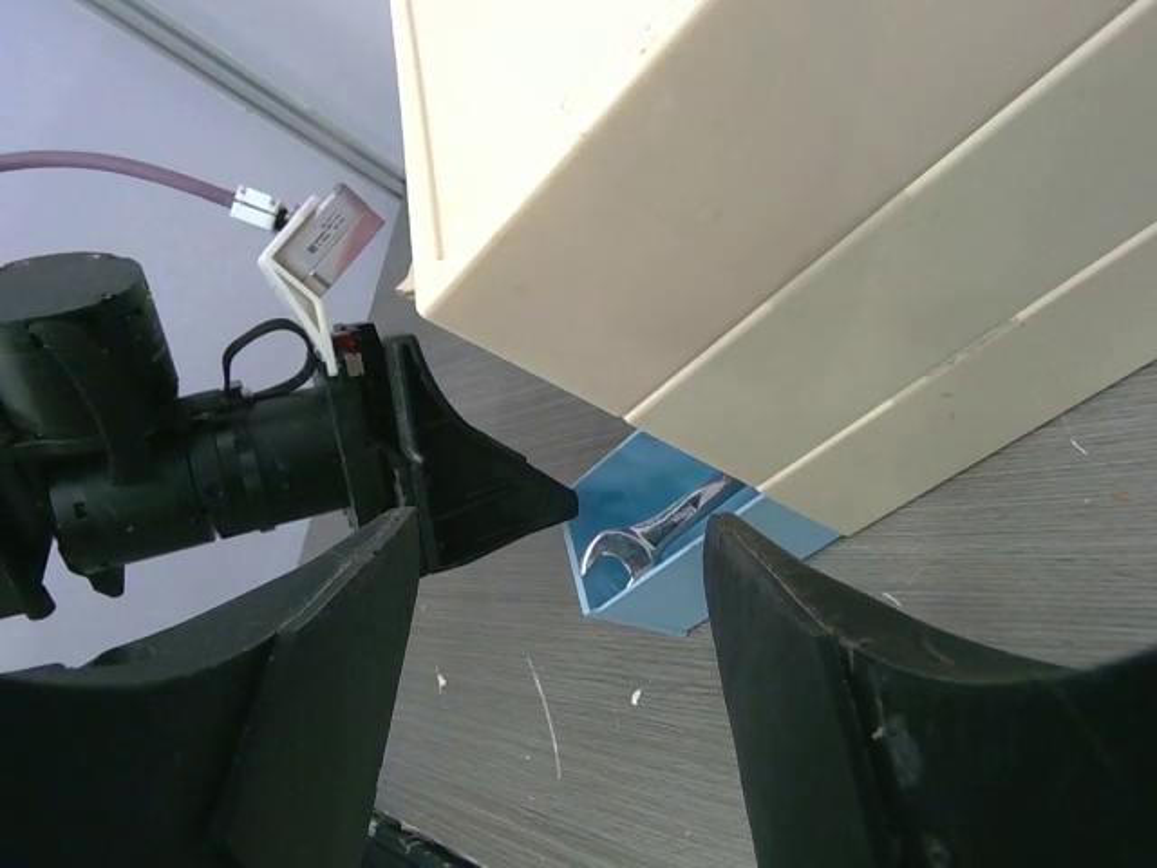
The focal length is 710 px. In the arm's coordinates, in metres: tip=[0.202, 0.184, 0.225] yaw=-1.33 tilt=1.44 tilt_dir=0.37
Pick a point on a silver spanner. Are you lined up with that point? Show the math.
Silver spanner: pixel (640, 543)
Where the gripper would land, going straight down: (955, 672)
Error right in the picture ≈ -0.115 m
Error up in the picture ≈ 0.073 m
Picture right, in the arm's axes = (cos(yaw), sin(yaw)) = (cos(-1.33), sin(-1.33)) = (0.238, -0.971)
Picture up, in the arm's axes = (-sin(yaw), cos(yaw)) = (0.971, 0.238)
Move = error right * picture right + error up * picture up = -0.115 * (0.238, -0.971) + 0.073 * (0.971, 0.238) = (0.044, 0.129) m
New position = tip + move = (0.202, 0.184) + (0.044, 0.129) = (0.246, 0.313) m
Length of the move = sqrt(0.044^2 + 0.129^2) = 0.136 m
Lined up (within 0.02 m)? 0.136 >= 0.02, so no
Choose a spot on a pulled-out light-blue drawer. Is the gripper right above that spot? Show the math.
Pulled-out light-blue drawer: pixel (644, 474)
Where the gripper would land, going straight down: (955, 672)
Error right in the picture ≈ -0.111 m
Error up in the picture ≈ 0.111 m
Picture right, in the arm's axes = (cos(yaw), sin(yaw)) = (cos(-1.33), sin(-1.33)) = (0.238, -0.971)
Picture up, in the arm's axes = (-sin(yaw), cos(yaw)) = (0.971, 0.238)
Move = error right * picture right + error up * picture up = -0.111 * (0.238, -0.971) + 0.111 * (0.971, 0.238) = (0.081, 0.134) m
New position = tip + move = (0.202, 0.184) + (0.081, 0.134) = (0.283, 0.318) m
Length of the move = sqrt(0.081^2 + 0.134^2) = 0.157 m
Lined up (within 0.02 m)? 0.157 >= 0.02, so no
